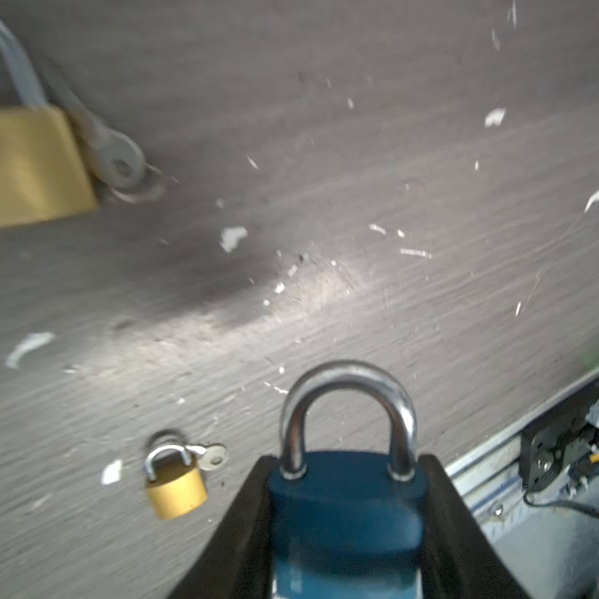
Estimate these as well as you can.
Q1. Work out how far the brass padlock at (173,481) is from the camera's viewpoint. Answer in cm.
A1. The camera is 14.3 centimeters from the brass padlock at (173,481).

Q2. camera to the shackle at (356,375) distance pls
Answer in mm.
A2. 73 millimeters.

